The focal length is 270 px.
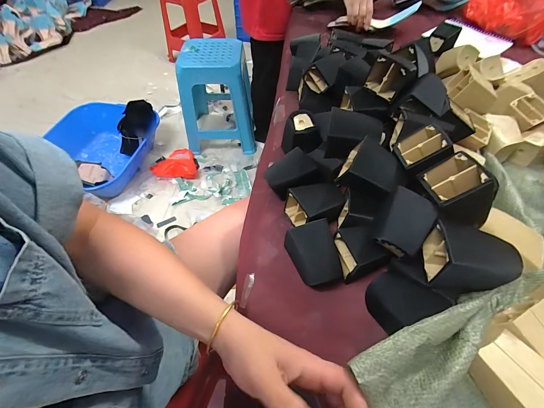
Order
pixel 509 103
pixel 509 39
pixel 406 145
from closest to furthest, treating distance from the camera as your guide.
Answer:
pixel 406 145
pixel 509 103
pixel 509 39

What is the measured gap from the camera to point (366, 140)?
0.340 m

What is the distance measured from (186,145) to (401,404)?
4.865ft

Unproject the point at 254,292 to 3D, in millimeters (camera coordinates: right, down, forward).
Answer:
(-24, 118, 359)

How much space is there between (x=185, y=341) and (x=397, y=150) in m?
0.416

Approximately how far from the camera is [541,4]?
0.713 m

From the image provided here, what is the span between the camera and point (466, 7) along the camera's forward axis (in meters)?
0.846

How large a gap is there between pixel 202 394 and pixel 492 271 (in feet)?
1.544

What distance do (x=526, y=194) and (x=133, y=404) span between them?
0.612m

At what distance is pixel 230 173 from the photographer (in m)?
1.411

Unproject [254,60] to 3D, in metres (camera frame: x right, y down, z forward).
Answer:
(-0.083, -0.677, 1.266)

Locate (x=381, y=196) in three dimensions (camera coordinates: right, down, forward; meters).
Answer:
(0.145, -0.010, 0.357)

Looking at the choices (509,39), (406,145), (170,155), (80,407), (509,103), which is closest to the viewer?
(80,407)

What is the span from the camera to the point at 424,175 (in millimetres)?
322

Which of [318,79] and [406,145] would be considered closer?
[406,145]

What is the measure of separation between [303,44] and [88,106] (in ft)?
4.554

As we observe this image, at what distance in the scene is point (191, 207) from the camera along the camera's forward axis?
130.9 cm

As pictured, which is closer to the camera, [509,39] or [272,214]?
[272,214]

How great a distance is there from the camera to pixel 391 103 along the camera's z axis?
1.396 ft

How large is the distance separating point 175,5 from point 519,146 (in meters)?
2.054

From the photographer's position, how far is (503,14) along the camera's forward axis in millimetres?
749

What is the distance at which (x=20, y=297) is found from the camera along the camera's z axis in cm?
18.8

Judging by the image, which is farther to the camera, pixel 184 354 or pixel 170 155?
pixel 170 155
